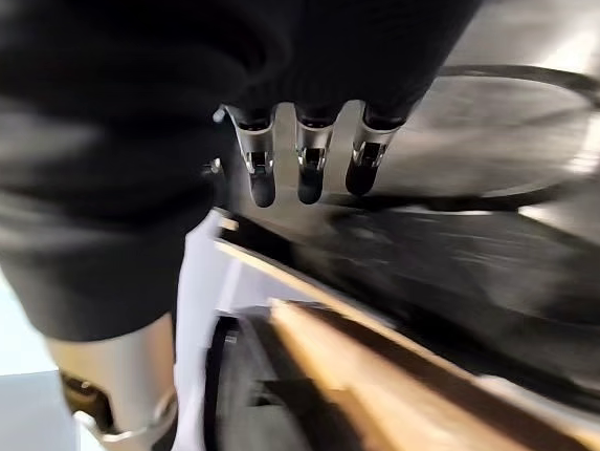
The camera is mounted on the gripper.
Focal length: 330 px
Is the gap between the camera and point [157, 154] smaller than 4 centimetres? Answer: No.
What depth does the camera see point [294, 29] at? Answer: About 6.5 centimetres.
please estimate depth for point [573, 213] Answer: About 16.5 centimetres.
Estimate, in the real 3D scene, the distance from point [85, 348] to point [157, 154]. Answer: About 5.3 centimetres.
